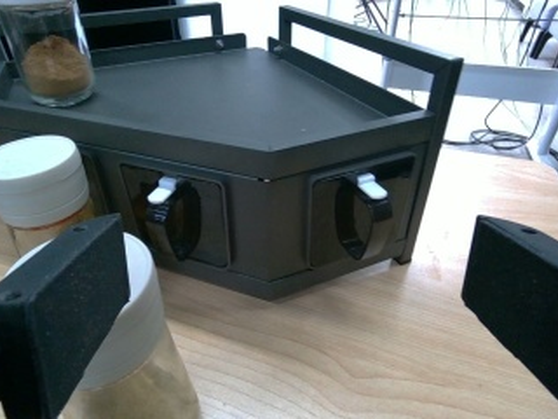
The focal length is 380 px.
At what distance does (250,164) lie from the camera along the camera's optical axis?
218 millimetres

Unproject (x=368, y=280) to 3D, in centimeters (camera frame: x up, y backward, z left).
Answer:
(-5.7, -30.9, -7.2)

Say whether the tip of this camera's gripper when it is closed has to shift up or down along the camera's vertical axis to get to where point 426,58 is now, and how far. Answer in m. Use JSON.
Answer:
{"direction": "up", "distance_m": 0.104}

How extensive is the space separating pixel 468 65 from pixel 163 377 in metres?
2.020

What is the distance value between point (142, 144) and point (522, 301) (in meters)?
0.219

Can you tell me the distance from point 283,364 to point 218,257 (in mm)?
85

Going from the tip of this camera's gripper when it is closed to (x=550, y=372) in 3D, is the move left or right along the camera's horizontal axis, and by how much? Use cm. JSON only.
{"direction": "right", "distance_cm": 4.8}

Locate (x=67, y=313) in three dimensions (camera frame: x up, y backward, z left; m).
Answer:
(-0.019, -0.068, 0.039)

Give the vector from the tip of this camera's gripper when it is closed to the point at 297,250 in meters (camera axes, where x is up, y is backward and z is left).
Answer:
(-0.022, -0.151, -0.009)

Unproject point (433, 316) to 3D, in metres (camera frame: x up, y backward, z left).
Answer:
(-0.078, -0.280, -0.112)

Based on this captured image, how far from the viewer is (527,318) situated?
0.262ft

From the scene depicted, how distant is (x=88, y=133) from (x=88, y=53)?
10.7 cm

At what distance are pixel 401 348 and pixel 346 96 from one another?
0.206m

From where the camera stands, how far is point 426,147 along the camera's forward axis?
0.856ft

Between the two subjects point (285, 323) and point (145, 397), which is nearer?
point (145, 397)

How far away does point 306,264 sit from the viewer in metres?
0.275

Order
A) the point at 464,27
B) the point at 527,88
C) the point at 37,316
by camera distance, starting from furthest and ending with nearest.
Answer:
the point at 464,27, the point at 527,88, the point at 37,316

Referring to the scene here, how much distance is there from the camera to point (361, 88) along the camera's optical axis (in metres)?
0.318

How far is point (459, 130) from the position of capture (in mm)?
2160

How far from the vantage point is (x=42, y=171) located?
8.01 inches

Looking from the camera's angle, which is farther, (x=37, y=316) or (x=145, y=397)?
(x=145, y=397)

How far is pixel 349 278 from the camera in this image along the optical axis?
0.312m

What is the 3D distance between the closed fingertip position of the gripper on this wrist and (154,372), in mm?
90

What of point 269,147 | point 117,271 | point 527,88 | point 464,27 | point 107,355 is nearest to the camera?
point 117,271

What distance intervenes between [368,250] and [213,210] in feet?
0.347

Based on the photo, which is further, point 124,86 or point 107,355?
point 124,86

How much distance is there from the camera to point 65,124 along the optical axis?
25.6 cm
